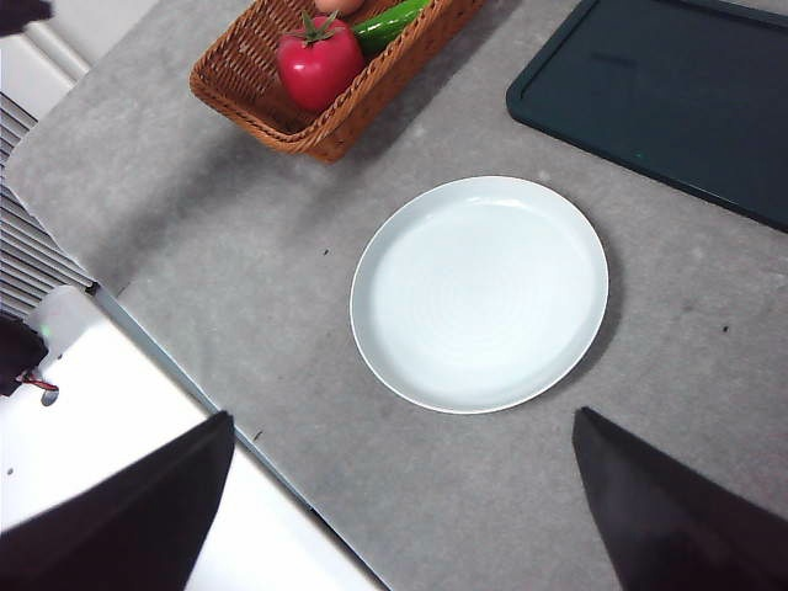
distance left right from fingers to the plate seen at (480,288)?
right: 5.6 centimetres
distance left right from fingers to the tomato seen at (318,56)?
left: 7.0 centimetres
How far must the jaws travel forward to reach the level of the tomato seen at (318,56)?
about 39.2 centimetres
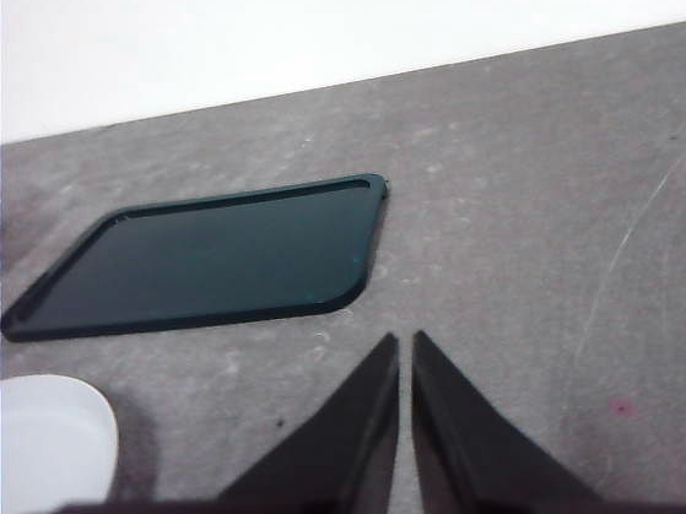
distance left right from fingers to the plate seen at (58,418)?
left: 18.4 centimetres
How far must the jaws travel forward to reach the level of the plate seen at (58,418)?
about 13.3 centimetres
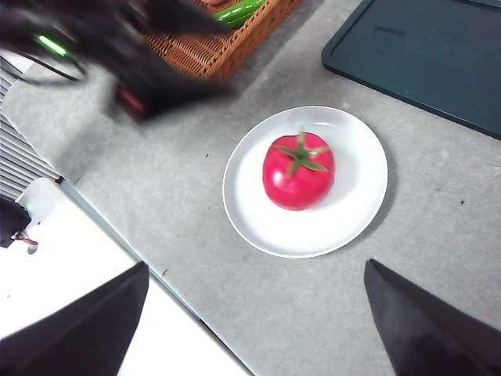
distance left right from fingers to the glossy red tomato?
right: 4.1 centimetres
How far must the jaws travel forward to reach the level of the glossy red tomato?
about 22.9 centimetres
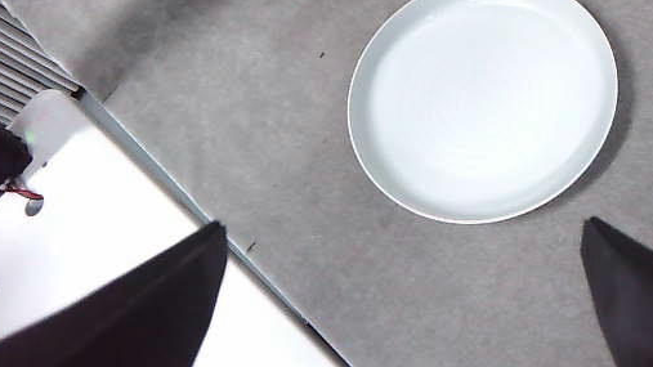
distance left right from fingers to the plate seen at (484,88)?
right: 5.6 centimetres
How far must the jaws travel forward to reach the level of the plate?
about 27.8 centimetres
